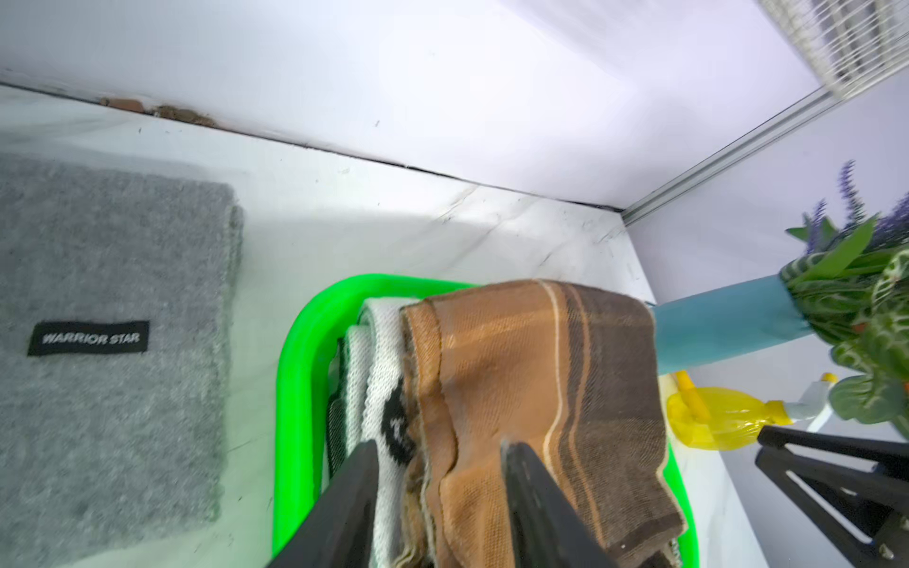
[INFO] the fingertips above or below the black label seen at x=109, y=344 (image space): below
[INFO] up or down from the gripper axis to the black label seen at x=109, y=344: down
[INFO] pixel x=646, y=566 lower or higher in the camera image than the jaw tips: lower
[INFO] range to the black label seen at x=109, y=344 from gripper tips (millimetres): 212
